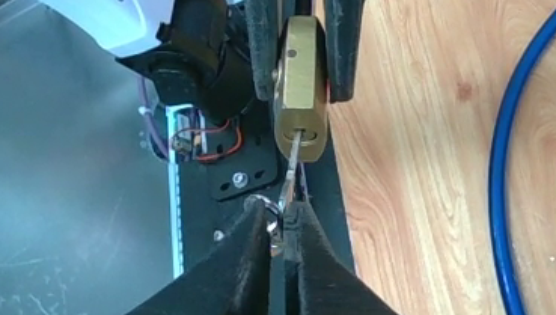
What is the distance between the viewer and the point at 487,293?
1.439 ft

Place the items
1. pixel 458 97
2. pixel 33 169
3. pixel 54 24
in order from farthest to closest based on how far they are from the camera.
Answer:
pixel 54 24 > pixel 33 169 > pixel 458 97

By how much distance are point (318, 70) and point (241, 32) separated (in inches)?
19.23

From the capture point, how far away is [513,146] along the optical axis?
462 millimetres

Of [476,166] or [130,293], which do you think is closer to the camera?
[476,166]

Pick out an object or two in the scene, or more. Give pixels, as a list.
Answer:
- key (293, 163)

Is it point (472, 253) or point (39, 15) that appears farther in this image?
point (39, 15)

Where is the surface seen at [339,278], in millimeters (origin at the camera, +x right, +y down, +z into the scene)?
(9, 18, 98)

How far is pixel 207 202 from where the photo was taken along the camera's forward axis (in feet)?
1.92

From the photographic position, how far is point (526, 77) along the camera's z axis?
46.9cm

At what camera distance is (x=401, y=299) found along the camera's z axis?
46.8 cm

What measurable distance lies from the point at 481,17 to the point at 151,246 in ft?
1.15

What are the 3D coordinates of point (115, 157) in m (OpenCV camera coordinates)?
(-0.164, 0.000, 0.667)

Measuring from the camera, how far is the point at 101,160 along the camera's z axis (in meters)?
0.68

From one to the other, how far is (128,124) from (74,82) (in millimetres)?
117

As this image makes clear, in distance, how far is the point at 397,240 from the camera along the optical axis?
0.48 m

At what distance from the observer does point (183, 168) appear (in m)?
0.61

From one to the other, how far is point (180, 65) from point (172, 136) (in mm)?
154
